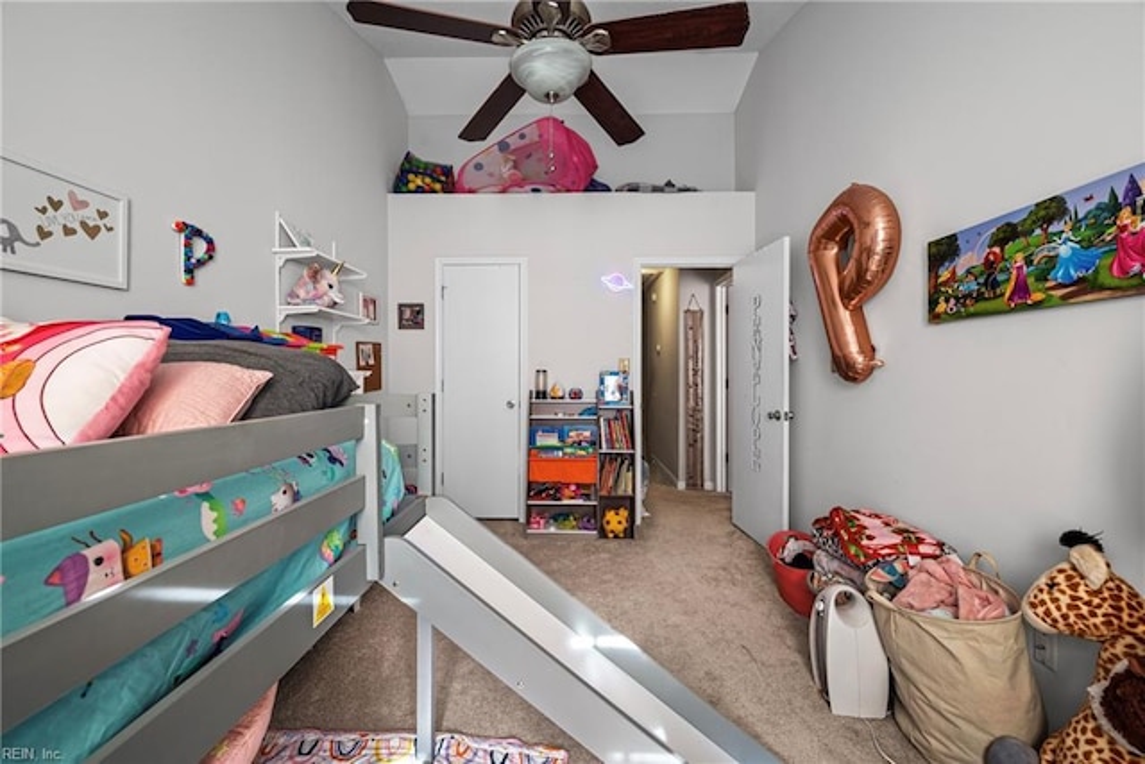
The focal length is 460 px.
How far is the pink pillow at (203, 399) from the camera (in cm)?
74.1
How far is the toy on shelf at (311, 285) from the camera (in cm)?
236.5
